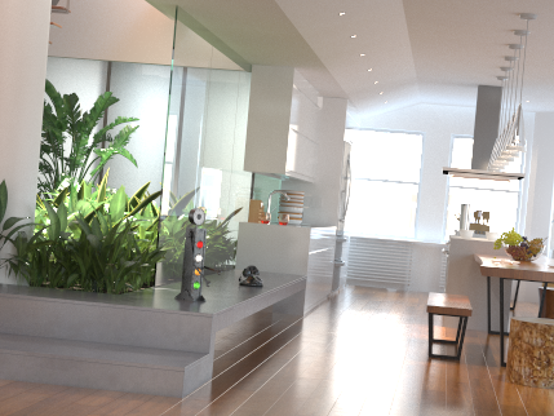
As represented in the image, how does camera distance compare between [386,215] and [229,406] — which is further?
[386,215]

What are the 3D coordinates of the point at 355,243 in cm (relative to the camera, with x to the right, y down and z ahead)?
(107, 48, 1546)

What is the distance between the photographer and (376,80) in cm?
1205

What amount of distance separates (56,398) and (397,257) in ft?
34.0

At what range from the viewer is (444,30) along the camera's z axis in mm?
9314

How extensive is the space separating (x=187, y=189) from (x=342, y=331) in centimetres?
192

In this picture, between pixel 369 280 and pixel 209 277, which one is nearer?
pixel 209 277

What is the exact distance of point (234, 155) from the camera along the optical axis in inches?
401

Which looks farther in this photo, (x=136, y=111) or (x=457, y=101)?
(x=457, y=101)

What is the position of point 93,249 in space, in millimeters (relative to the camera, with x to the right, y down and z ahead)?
(-1094, 253, 6897)

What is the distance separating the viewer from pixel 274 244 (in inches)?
417

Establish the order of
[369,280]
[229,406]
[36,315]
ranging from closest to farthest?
[229,406], [36,315], [369,280]

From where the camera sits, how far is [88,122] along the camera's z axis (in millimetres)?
10237

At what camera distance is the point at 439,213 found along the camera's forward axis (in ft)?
50.6

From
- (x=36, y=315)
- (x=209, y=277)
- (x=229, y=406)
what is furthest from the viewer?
(x=209, y=277)

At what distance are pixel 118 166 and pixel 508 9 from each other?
473 centimetres

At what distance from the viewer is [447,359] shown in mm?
8088

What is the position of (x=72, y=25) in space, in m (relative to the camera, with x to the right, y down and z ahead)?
(-2.01, -1.80, 11.48)

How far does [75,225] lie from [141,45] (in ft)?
14.3

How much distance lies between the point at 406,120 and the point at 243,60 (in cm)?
564

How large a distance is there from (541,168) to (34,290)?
9746 mm

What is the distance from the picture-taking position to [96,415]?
505 cm

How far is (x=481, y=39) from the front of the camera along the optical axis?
9.60m
